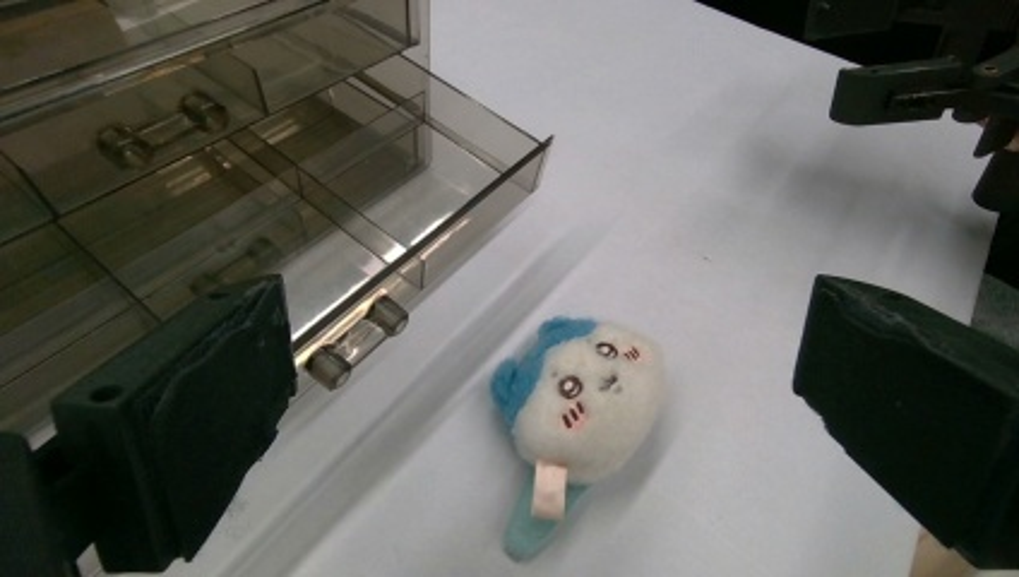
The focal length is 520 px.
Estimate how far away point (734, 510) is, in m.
0.191
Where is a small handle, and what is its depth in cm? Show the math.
Location: (128, 145)
Opposite edges: (107, 155), (218, 103)
Size in pixels = sqrt((218 - 107)**2 + (155 - 103)**2) = 123 px
Real size ~ 3.4 cm
Distance = focal length * real size / size in pixels = 520 * 3.4 / 123 = 14.4 cm
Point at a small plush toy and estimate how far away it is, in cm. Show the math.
Location: (577, 393)
Opposite edges: (498, 370), (606, 473)
Size in pixels = sqrt((606 - 498)**2 + (473 - 370)**2) = 149 px
Real size ~ 5.1 cm
Distance = focal length * real size / size in pixels = 520 * 5.1 / 149 = 17.8 cm
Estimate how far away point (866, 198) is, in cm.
31.3
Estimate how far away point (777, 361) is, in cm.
23.4
